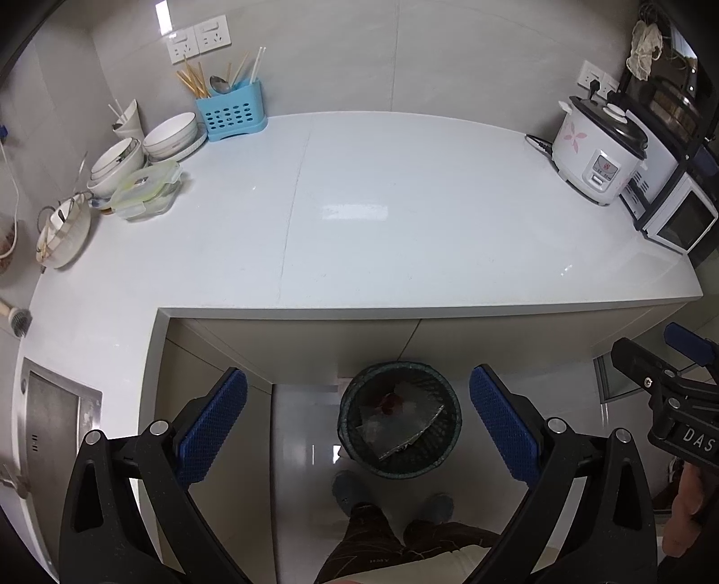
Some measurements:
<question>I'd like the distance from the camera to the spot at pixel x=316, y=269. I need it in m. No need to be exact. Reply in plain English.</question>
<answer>The range from the camera to the spot at pixel x=316, y=269 is 0.38 metres.</answer>
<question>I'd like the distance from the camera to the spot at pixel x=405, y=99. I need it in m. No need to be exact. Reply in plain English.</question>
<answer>The range from the camera to the spot at pixel x=405, y=99 is 0.57 metres.</answer>
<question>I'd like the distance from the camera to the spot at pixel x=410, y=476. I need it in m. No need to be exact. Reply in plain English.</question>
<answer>The range from the camera to the spot at pixel x=410, y=476 is 0.52 metres.</answer>
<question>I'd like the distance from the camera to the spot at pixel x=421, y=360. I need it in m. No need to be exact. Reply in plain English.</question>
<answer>The range from the camera to the spot at pixel x=421, y=360 is 0.68 metres.</answer>
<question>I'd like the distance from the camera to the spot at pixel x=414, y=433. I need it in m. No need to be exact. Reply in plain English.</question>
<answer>The range from the camera to the spot at pixel x=414, y=433 is 0.66 metres.</answer>
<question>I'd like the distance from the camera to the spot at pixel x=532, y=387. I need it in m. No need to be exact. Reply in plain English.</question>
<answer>The range from the camera to the spot at pixel x=532, y=387 is 1.08 metres.</answer>
